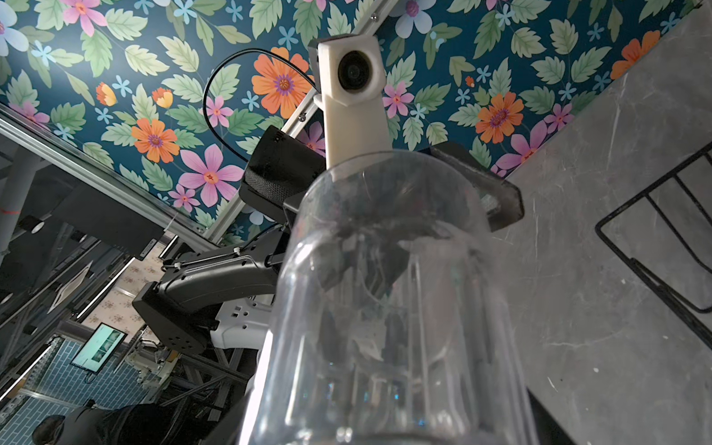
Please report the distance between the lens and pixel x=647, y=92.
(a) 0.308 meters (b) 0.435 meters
(b)
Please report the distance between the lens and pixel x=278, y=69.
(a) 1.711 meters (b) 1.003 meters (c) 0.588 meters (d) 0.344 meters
(c)
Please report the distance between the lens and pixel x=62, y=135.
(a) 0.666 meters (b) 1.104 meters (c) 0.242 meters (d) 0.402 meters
(a)
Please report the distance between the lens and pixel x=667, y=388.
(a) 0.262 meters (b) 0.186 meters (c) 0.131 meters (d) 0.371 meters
(a)
